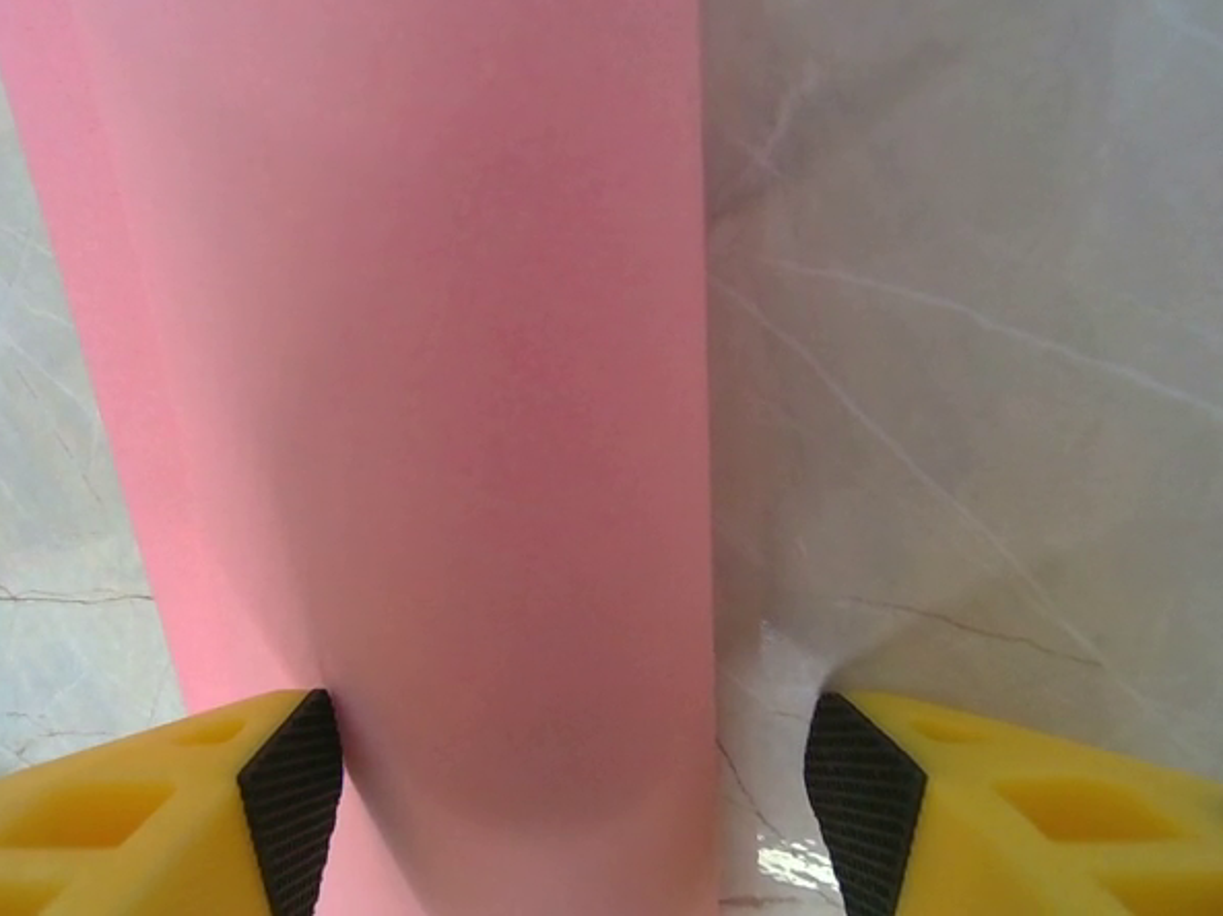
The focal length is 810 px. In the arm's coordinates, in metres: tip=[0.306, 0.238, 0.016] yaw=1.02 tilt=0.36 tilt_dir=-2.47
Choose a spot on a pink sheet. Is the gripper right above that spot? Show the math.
Pink sheet: at (366, 178)
Going straight down, the gripper lands at: (578, 729)
Error right in the image ≈ -0.018 m
Error up in the image ≈ 0.060 m
Image right, in the arm's axes = (cos(yaw), sin(yaw)) = (cos(1.02), sin(1.02)) = (0.523, 0.852)
Image up, in the arm's axes = (-sin(yaw), cos(yaw)) = (-0.852, 0.523)
Move = error right × image right + error up × image up = -0.018 × (0.523, 0.852) + 0.060 × (-0.852, 0.523) = (-0.061, 0.016) m
New position = tip + move = (0.306, 0.238) + (-0.061, 0.016) = (0.245, 0.254) m
Length of the move = √((-0.061)² + 0.016²) = 0.063 m
Lined up (within 0.02 m)? 0.063 ≥ 0.02, so no
